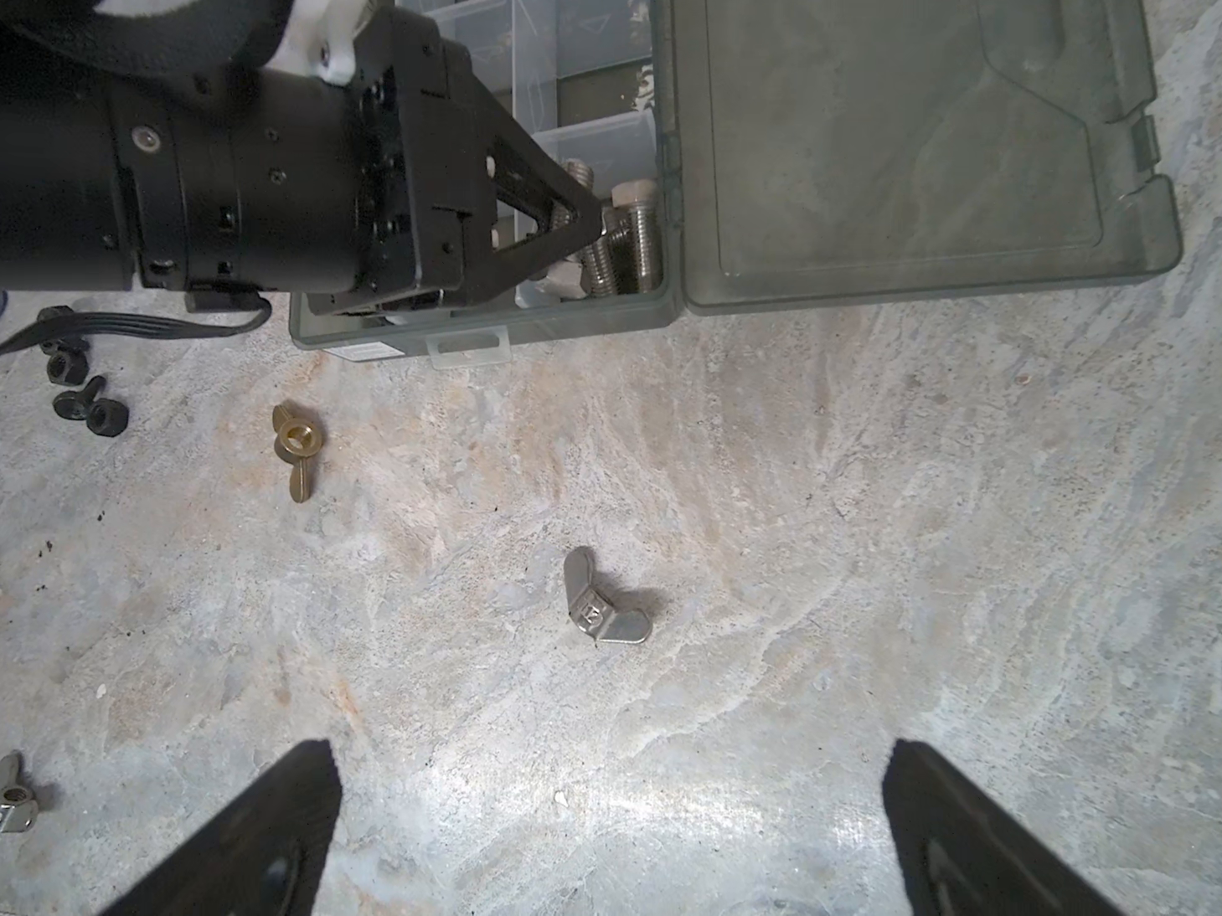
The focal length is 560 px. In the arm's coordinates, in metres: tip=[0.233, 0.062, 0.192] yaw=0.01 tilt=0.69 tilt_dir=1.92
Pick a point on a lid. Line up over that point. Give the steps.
Lid: pixel (916, 69)
Going straight down, the gripper lands at: (703, 630)
Gap right in the image: about 0.111 m
Gap up in the image: about 0.249 m
Image right, in the arm's axes = (cos(yaw), sin(yaw)) = (cos(0.01), sin(0.01)) = (1.000, 0.010)
Image up, in the arm's axes = (-sin(yaw), cos(yaw)) = (-0.010, 1.000)
Move = gap right * image right + gap up * image up = 0.111 * (1.000, 0.010) + 0.249 * (-0.010, 1.000) = (0.109, 0.250) m
New position = tip + move = (0.233, 0.062) + (0.109, 0.250) = (0.342, 0.312) m
Distance to move = sqrt(0.109^2 + 0.250^2) = 0.273 m
Lined up to begin with (within 0.02 m)? 0.273 >= 0.02, so no
